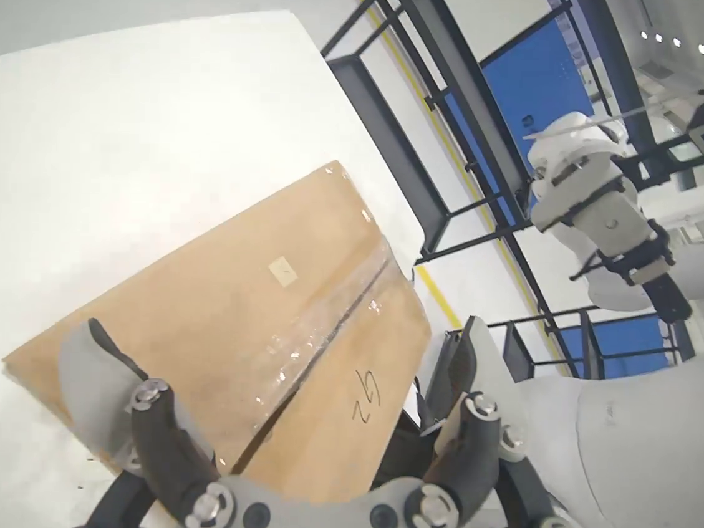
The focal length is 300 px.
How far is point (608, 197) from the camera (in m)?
0.221
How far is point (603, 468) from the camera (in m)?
0.345
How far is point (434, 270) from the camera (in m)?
2.166
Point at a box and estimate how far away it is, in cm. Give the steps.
Location: (255, 316)
Edge pixels: (167, 255), (304, 487)
Size in pixels = √((304 − 167)² + (487 − 255)²) = 269 px
Physical size ≈ 17.8 cm
Distance from the camera = focal length × physical size / size in pixels = 300 × 17.8 / 269 = 19.9 cm
